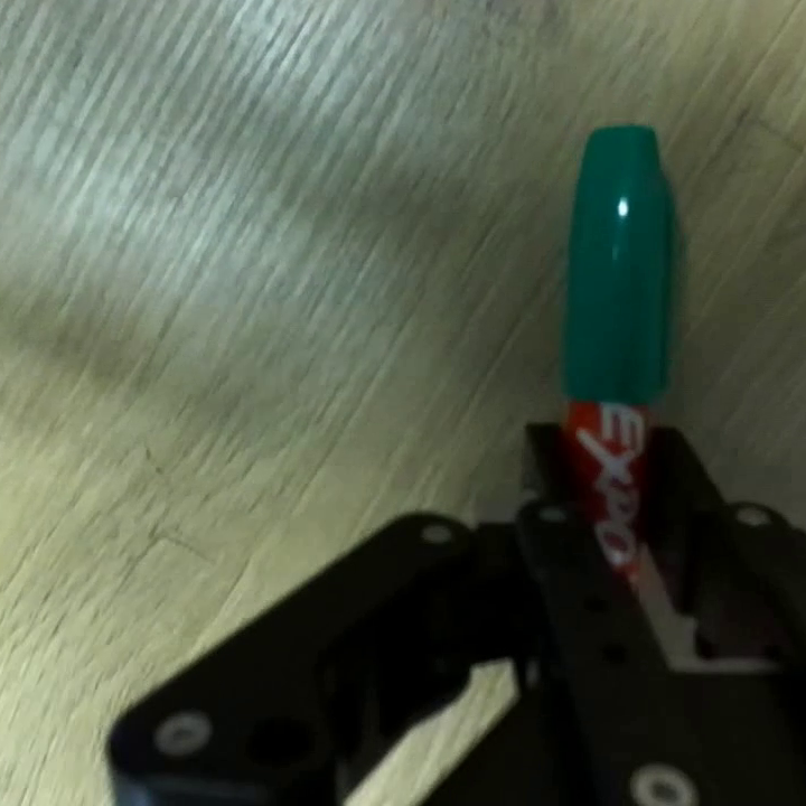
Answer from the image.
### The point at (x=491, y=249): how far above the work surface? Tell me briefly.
The point at (x=491, y=249) is 0.0 centimetres above the work surface.

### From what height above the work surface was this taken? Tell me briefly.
The camera is 18.7 centimetres above the work surface.

